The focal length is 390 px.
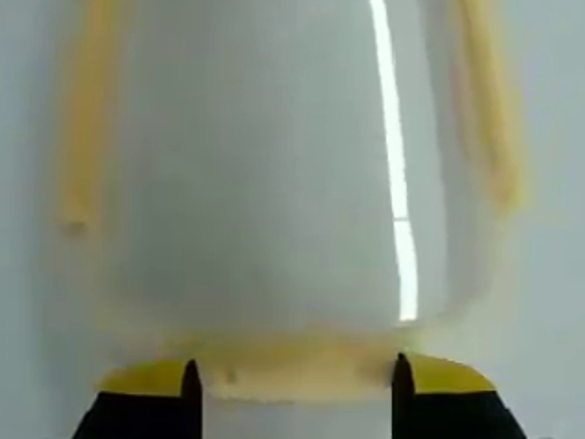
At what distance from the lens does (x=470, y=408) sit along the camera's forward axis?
7.6 cm

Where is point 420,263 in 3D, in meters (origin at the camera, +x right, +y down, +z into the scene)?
(0.043, 0.015, 0.128)

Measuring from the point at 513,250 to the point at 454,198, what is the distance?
3.1cm

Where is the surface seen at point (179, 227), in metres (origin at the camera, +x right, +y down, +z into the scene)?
(-0.038, 0.003, 0.129)

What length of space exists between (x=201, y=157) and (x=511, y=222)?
0.372 ft

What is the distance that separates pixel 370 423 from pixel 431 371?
0.049 meters

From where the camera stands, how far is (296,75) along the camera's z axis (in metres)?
0.130

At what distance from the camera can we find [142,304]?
128 mm

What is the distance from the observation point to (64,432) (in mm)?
127

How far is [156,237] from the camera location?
0.129 meters

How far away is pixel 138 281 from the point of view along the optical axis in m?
0.128

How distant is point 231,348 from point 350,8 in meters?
0.130

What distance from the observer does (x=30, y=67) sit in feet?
0.432

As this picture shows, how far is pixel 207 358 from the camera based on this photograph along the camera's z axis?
0.418ft

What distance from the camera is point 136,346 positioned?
128mm

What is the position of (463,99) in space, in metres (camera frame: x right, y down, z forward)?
(0.063, -0.043, 0.129)

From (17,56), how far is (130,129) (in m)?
0.075

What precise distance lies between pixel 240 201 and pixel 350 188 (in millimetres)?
36
